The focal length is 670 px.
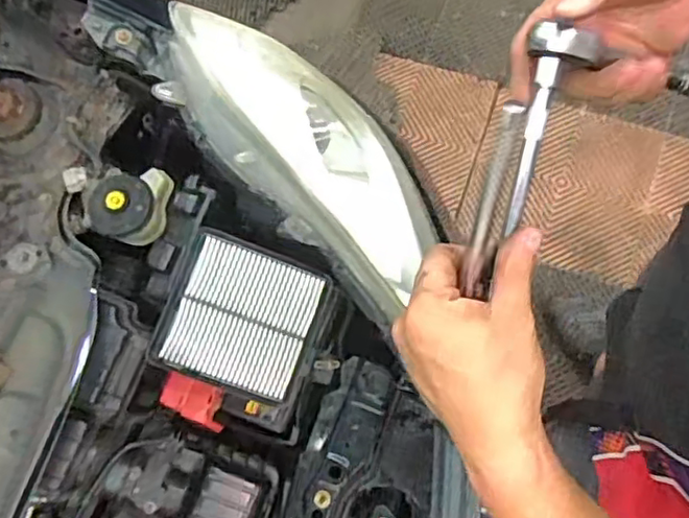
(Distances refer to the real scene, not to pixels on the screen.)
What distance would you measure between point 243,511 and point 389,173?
466 millimetres

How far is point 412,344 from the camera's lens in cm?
39.4

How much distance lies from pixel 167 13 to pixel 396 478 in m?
0.61

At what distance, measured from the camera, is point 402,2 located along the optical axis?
187.7 centimetres

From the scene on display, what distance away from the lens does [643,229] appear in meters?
1.54

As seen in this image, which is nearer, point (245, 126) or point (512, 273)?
point (512, 273)

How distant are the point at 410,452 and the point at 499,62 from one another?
47.78 inches

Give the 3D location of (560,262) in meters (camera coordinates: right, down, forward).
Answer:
(0.496, 0.008, 1.536)

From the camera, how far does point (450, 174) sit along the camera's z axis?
1.59 metres

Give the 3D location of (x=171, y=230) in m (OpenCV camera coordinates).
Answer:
(-0.203, -0.034, 0.783)

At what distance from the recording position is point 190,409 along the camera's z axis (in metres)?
0.77

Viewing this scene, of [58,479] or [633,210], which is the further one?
[633,210]

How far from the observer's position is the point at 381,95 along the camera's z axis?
1.68 metres

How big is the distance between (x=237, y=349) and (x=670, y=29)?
0.51 meters

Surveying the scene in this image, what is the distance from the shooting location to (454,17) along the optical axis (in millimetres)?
1779

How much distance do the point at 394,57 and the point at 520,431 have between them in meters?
1.48

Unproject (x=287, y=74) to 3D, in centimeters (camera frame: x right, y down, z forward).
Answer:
(-7.0, -22.6, 81.7)

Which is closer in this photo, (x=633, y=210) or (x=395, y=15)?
(x=633, y=210)

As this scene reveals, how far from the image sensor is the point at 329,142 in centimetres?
88.5

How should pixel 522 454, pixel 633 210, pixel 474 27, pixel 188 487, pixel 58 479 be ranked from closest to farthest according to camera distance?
pixel 522 454 → pixel 58 479 → pixel 188 487 → pixel 633 210 → pixel 474 27

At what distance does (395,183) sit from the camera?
91.4 centimetres

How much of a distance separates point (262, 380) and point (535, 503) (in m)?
0.43

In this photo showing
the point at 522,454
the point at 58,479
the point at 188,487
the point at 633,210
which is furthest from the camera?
the point at 633,210
